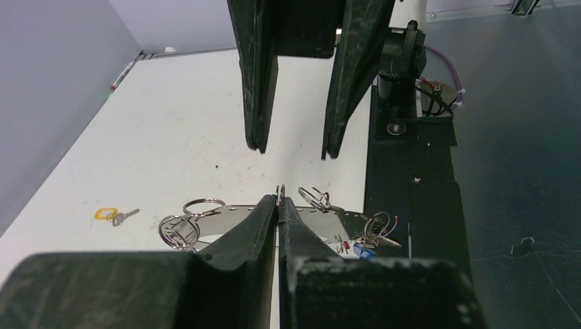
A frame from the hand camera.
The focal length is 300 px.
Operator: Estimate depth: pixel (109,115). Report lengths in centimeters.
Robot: Pixel (109,115) sits about 76.4 centimeters away.
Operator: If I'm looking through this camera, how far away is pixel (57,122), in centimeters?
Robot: Estimated at 72.9 centimeters.
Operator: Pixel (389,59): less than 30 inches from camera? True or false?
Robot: true
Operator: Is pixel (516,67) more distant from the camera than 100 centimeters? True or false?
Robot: false
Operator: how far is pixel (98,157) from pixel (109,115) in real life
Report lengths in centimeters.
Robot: Approximately 15.2 centimeters.
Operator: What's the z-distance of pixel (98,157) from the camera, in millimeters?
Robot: The depth is 669 millimeters.
